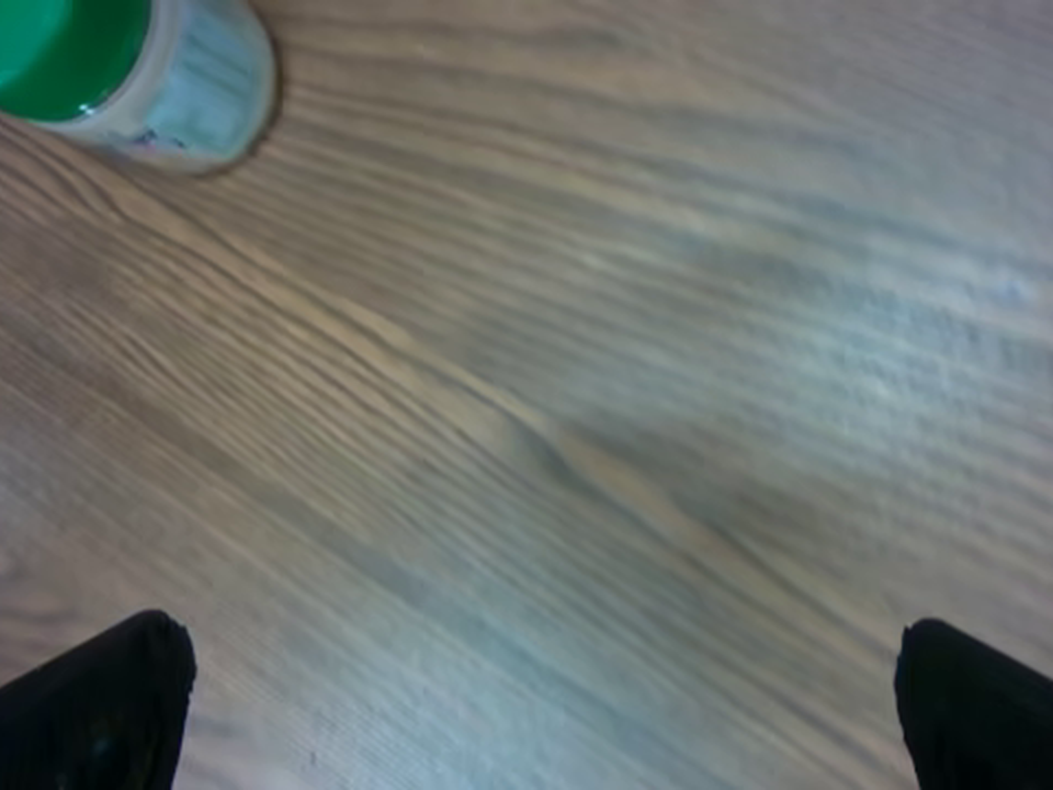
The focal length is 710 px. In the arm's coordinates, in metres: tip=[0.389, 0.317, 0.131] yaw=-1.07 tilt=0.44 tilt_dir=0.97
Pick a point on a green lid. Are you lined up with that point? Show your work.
Green lid: pixel (29, 55)
Going straight down, the gripper lands at: (647, 485)
Error right in the image ≈ -0.148 m
Error up in the image ≈ 0.115 m
Image right, in the arm's axes = (cos(yaw), sin(yaw)) = (cos(-1.07), sin(-1.07)) = (0.480, -0.877)
Image up, in the arm's axes = (-sin(yaw), cos(yaw)) = (0.877, 0.480)
Move = error right * image right + error up * image up = -0.148 * (0.480, -0.877) + 0.115 * (0.877, 0.480) = (0.030, 0.185) m
New position = tip + move = (0.389, 0.317) + (0.030, 0.185) = (0.419, 0.502) m
Length of the move = sqrt(0.030^2 + 0.185^2) = 0.187 m
Lined up (within 0.02 m)? 0.187 >= 0.02, so no
